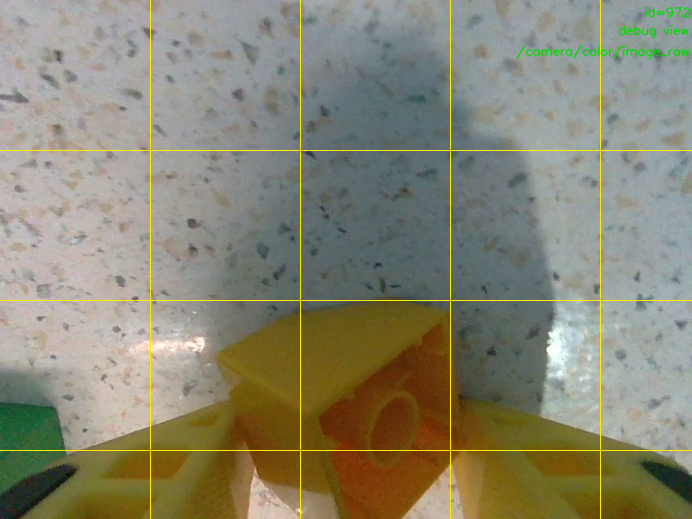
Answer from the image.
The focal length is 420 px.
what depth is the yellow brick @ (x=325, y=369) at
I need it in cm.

Approximately 7.0 cm

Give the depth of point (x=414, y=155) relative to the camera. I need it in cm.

Approximately 7.3 cm

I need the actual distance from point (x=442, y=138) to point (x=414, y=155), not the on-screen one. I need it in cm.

Approximately 0.5 cm

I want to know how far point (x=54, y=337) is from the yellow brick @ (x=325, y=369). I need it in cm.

Approximately 6.5 cm

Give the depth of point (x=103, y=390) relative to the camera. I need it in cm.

Approximately 9.6 cm

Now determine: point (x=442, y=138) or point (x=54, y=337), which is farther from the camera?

Point (x=54, y=337)

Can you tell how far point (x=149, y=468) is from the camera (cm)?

Approximately 7.2 cm

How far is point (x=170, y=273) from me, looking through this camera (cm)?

Approximately 8.5 cm

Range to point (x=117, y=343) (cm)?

Approximately 9.2 cm

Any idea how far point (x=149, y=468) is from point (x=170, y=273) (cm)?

Approximately 3.6 cm

